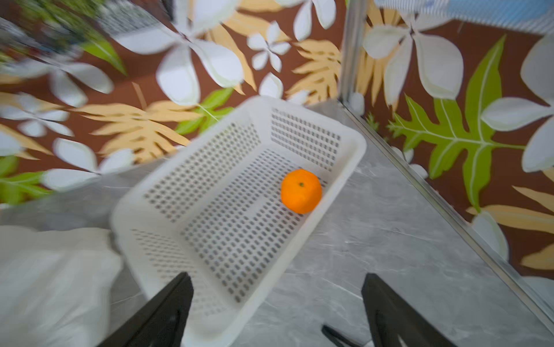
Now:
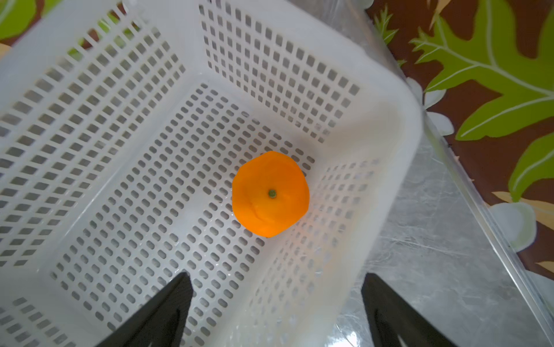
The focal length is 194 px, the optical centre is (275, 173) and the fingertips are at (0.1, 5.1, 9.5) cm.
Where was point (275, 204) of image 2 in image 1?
[303, 189]
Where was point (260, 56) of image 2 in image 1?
[297, 131]
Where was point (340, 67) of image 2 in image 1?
[330, 129]
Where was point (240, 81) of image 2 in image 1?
[287, 144]
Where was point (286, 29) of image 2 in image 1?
[307, 118]
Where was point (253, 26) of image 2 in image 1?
[294, 119]
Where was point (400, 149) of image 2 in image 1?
[357, 155]
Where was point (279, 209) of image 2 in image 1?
[305, 191]
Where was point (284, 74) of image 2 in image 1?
[308, 137]
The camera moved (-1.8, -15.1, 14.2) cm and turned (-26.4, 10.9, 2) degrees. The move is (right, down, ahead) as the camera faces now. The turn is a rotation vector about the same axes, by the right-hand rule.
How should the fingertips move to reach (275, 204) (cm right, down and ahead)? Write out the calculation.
Match in image 1: (303, 189)
Lens distortion: small
Corrected for the turn = (303, 189) rotated by (26.4, -10.9, -2) degrees = (265, 95)
Shift in y = 95 - 204 = -109 px
Pixels from centre = 95 - 173 = -78 px
Depth = (focal length × move down - pixels from centre × move ahead) / shift = (194 × (-15.1) - (-78) × 14.2) / (-109) = (-2929.4 - (-1107.6)) / (-109) = -1821.8 / (-109) = 16.7 cm
Right of the camera ≈ -0.1 cm
Down from the camera ≈ 2.5 cm
From the fingertips = (right, down, depth) - fingertips = (-0.1, 2.5, 16.7) - (0.1, 5.1, 9.5) = (-0.2, -2.6, 7.2) cm
If I closed now, would that point be between the fingertips? no
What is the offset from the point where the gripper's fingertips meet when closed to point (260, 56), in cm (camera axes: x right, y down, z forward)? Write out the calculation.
Match in image 1: (297, 131)
Lens distortion: small
Corrected for the turn = (297, 131) rotated by (26.4, -10.9, -2) degrees = (256, 18)
Shift in y = 18 - 56 = -38 px
Pixels from centre = 18 - 173 = -155 px
Depth = (focal length × move down - pixels from centre × move ahead) / shift = (194 × (-15.1) - (-155) × 14.2) / (-38) = (-2929.4 - (-2201)) / (-38) = -728.4 / (-38) = 19.2 cm
Right of the camera ≈ -1.5 cm
Down from the camera ≈ -10.7 cm
From the fingertips = (right, down, depth) - fingertips = (-1.5, -10.7, 19.2) - (0.1, 5.1, 9.5) = (-1.6, -15.8, 9.7) cm
If I closed now, would that point be between the fingertips? no
